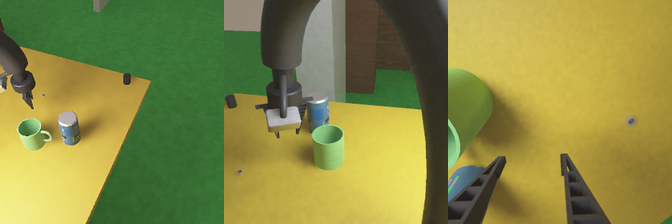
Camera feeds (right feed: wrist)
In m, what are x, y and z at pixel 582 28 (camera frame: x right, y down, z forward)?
(0.024, -0.090, 0.171)

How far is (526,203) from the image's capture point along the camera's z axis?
0.27 metres

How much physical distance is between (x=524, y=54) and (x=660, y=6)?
15.7cm

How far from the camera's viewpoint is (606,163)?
9.99 inches

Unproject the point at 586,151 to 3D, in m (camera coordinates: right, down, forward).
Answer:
(0.043, 0.062, 0.239)

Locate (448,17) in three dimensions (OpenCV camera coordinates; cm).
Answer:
(-11.2, -9.5, 15.5)

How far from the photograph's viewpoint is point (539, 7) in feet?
0.52

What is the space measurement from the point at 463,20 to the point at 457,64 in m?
0.05

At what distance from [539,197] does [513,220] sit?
82mm

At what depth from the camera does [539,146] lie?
227 millimetres

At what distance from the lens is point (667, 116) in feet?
0.75

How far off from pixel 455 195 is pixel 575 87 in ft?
0.65

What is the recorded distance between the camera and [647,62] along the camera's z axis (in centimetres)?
19.3

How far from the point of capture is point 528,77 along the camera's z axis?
186 mm

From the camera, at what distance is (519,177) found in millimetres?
248

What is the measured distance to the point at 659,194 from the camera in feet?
0.98
